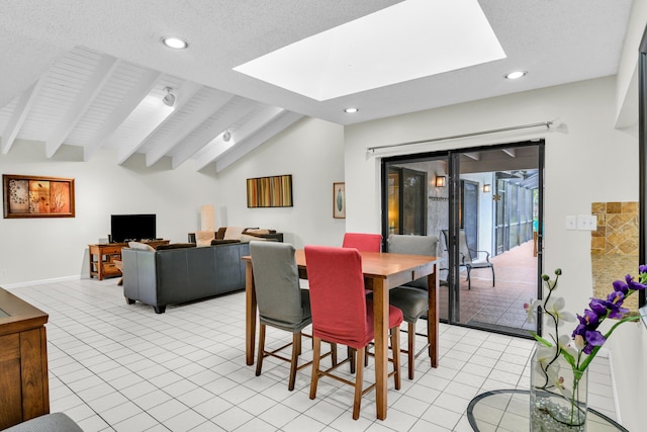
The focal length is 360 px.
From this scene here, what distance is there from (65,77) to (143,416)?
4683 millimetres

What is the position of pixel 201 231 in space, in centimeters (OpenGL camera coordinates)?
(-291, -36, -854)

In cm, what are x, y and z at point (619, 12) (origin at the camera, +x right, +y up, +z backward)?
(174, 120, -211)

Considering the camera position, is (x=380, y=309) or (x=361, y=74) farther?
(x=361, y=74)

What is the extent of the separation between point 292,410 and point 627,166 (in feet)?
10.9

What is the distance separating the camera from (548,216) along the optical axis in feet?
11.2

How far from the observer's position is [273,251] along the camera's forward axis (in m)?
2.55

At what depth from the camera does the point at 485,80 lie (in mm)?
3170

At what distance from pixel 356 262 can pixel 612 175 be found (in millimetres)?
2548

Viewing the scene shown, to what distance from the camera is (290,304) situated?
101 inches

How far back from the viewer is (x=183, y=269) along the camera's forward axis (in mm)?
4836

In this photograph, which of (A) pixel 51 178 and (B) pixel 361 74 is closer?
(B) pixel 361 74

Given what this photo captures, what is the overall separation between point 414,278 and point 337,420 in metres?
1.11

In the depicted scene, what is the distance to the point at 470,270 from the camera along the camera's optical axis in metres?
4.66

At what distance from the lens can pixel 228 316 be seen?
4480mm

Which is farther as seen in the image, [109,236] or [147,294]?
[109,236]

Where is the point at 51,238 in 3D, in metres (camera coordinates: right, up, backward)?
(-4.99, -0.41, -6.55)

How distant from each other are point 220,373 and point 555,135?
143 inches

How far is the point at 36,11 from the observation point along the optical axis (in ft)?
6.68

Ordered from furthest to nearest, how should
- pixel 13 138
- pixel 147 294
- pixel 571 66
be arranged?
pixel 13 138, pixel 147 294, pixel 571 66

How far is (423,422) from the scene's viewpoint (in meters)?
2.20

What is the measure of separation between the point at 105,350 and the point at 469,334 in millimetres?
3610

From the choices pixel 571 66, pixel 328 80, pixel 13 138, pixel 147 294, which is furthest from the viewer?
pixel 13 138
